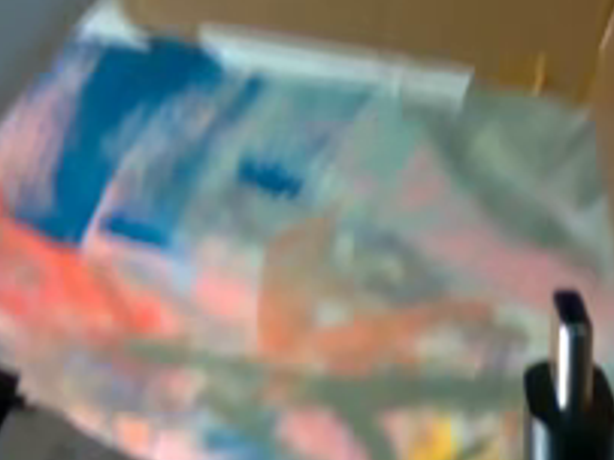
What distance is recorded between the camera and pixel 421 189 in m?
0.99

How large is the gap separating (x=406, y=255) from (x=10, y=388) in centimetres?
70.3

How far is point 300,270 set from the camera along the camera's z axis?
109.0 cm

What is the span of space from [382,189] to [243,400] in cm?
39.9

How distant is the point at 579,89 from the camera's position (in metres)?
0.87

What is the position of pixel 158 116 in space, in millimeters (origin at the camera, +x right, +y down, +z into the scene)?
(-128, -102, 969)

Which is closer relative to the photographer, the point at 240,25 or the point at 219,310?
the point at 240,25

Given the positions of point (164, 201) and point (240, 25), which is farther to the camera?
point (164, 201)

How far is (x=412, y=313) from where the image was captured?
111.9 cm

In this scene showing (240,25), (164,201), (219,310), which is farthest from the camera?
(219,310)

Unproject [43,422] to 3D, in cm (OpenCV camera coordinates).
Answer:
(-9.3, 7.1, 38.4)

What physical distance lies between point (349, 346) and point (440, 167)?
0.29 metres

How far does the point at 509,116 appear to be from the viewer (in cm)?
91.3

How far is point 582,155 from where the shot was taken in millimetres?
931

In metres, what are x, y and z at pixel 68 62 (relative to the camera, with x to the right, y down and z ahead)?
(-0.199, -0.143, 0.941)

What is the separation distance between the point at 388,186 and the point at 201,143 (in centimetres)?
18.0

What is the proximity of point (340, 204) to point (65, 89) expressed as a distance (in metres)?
0.27

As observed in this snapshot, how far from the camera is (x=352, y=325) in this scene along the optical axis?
114.3 centimetres

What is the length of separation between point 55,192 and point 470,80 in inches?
16.90

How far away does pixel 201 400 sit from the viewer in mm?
1270

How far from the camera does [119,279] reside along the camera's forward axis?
44.38 inches

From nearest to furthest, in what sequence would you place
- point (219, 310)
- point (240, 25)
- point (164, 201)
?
point (240, 25) → point (164, 201) → point (219, 310)
